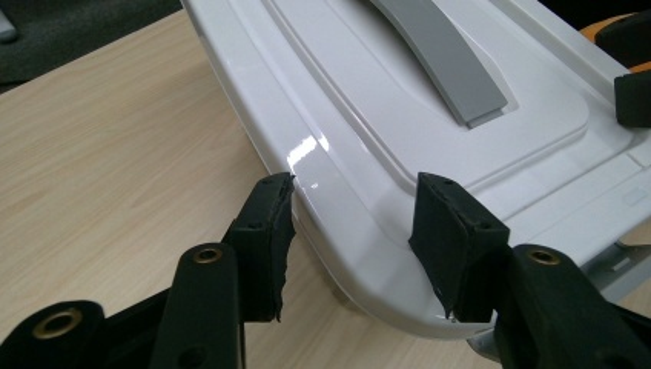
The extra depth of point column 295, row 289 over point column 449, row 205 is 5.8 inches.
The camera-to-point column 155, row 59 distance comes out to 12.7 inches.
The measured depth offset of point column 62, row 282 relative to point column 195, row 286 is 6.0 inches.
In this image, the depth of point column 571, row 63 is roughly 6.0 inches.
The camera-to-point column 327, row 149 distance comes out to 4.1 inches.
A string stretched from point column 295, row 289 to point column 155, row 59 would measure 10.3 inches.
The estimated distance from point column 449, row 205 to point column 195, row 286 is 2.2 inches.
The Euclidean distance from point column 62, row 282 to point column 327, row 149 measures 8.5 inches.
